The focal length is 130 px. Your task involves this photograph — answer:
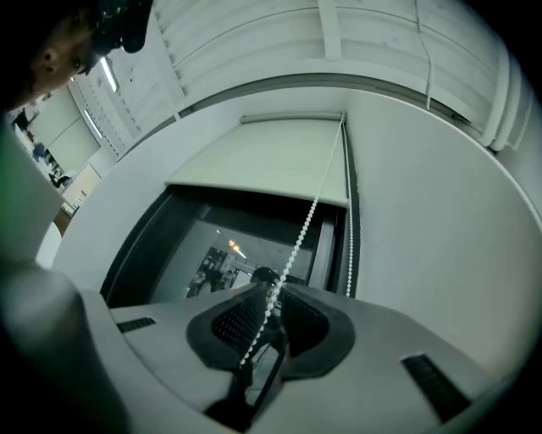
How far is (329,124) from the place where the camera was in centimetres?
57.6

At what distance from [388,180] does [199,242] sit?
465mm

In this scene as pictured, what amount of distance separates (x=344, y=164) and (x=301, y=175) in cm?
15.0

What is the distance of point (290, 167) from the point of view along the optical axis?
375 millimetres

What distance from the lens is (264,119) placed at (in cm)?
72.2

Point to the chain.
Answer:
(306,225)

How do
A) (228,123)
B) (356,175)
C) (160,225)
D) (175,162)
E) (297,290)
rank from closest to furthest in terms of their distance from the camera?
1. (297,290)
2. (356,175)
3. (160,225)
4. (175,162)
5. (228,123)

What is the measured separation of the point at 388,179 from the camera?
152 mm

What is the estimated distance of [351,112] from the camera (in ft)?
1.37

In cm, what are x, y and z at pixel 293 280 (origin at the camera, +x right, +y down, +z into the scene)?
(4.3, 13.1, 24.6)

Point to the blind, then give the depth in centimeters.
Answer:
(272, 156), 43.1 centimeters

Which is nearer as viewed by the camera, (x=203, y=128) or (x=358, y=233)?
(x=358, y=233)

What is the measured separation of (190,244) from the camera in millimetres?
354

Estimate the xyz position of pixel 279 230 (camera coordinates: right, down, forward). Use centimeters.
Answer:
(2.0, 3.8, 33.7)

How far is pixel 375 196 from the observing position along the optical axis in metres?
0.20

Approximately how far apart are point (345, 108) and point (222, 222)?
0.88 metres

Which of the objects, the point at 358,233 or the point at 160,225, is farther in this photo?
the point at 160,225

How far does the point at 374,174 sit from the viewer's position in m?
0.21

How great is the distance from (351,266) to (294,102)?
89.2 cm
